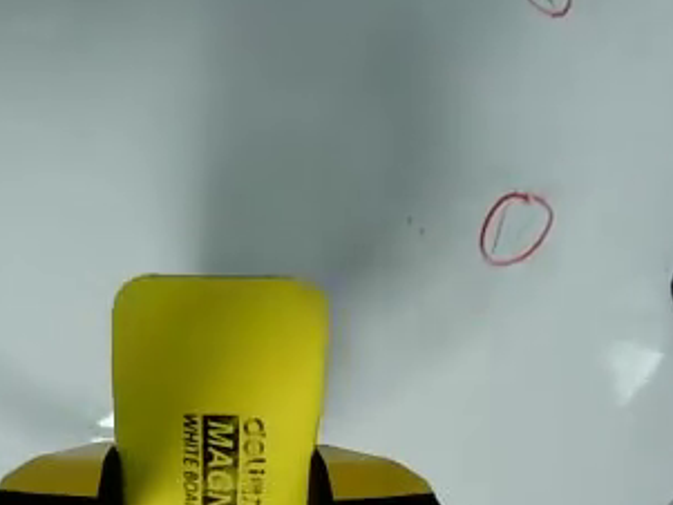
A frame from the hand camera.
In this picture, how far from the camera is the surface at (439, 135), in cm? about 19.7 cm
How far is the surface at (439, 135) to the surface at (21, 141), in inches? about 7.2 in
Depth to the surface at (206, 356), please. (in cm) about 9.2 cm
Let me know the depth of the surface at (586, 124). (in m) about 0.212 m
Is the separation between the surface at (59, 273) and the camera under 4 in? no
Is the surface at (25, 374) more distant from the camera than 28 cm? no
